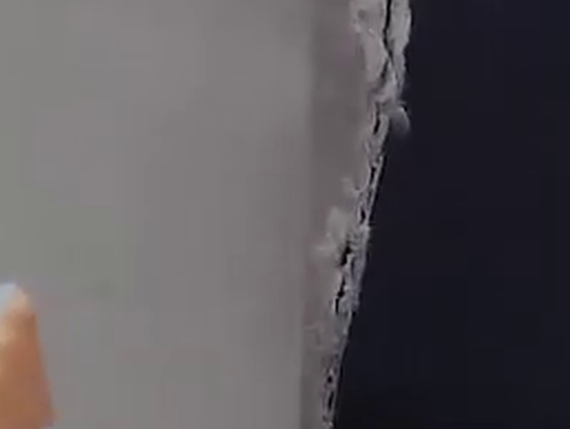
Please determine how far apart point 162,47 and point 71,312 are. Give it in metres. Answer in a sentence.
The actual distance between point 162,47 and point 71,312 is close to 0.050 metres.

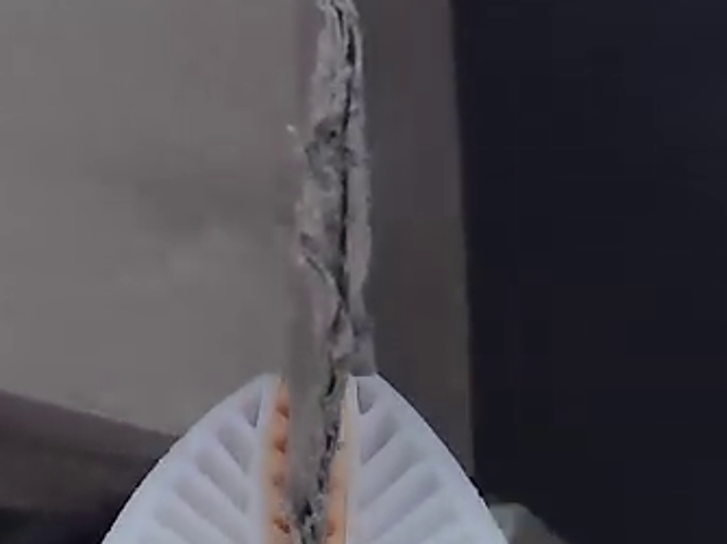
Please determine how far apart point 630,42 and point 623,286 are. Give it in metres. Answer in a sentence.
The actual distance between point 630,42 and point 623,286 is close to 0.069 metres.

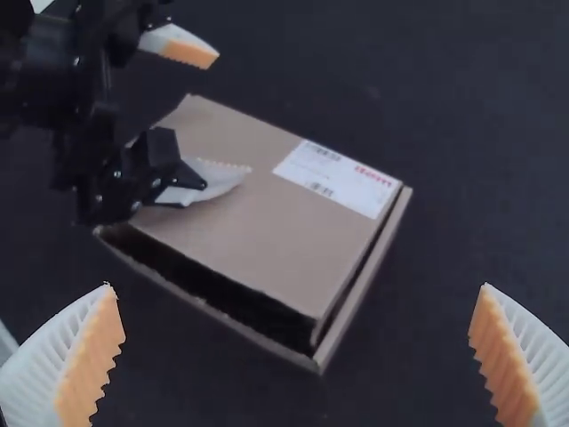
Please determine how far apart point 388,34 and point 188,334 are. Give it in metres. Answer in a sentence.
The actual distance between point 388,34 and point 188,334 is close to 0.365 metres.

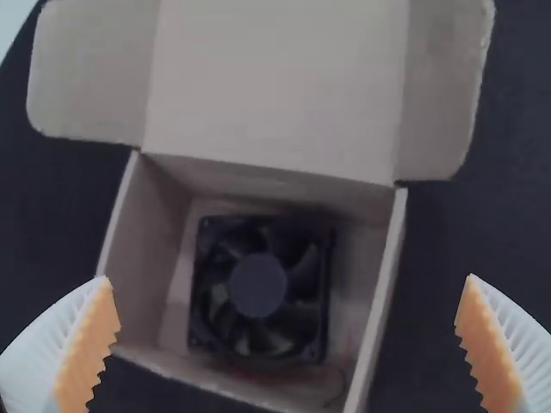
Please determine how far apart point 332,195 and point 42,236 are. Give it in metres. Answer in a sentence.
The actual distance between point 332,195 and point 42,236 is close to 0.304 metres.

